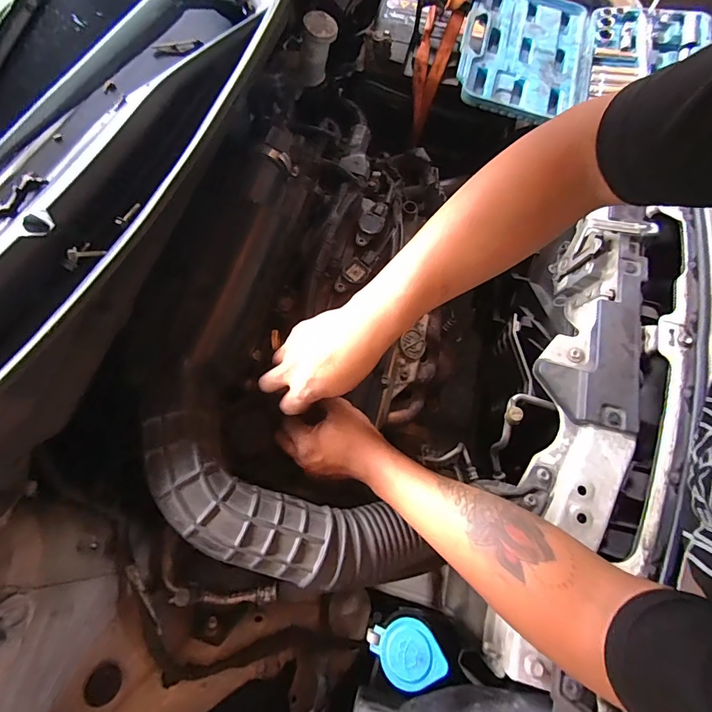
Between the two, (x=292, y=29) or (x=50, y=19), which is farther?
(x=292, y=29)

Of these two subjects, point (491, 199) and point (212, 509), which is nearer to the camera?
point (491, 199)

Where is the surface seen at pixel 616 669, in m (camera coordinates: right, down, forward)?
(0.165, 0.194, 0.278)

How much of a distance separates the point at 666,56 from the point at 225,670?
3.415ft

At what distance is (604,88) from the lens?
582 mm

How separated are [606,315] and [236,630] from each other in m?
0.60

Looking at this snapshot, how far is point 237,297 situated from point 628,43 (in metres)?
0.73

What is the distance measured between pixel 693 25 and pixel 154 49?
0.80 meters

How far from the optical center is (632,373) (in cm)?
48.7

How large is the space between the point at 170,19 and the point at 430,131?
0.51 m

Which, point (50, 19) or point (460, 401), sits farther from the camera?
point (460, 401)

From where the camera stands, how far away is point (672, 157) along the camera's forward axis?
0.764 feet

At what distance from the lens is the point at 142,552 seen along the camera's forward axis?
1.776ft

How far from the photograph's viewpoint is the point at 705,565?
12.49 inches

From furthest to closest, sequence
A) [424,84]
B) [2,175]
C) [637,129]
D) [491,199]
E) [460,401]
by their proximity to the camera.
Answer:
1. [460,401]
2. [424,84]
3. [2,175]
4. [491,199]
5. [637,129]

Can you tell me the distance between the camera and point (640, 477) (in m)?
0.49

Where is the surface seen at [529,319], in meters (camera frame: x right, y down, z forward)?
(0.298, -0.070, 0.683)

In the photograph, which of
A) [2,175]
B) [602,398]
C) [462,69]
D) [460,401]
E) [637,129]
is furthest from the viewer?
[460,401]

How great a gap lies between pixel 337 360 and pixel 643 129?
28.0 centimetres

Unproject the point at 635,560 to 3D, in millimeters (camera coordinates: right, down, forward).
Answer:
(289, 204, 438)

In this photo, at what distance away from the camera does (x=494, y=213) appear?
0.30 metres

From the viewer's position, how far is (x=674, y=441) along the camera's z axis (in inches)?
18.18

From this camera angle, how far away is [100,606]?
0.49m
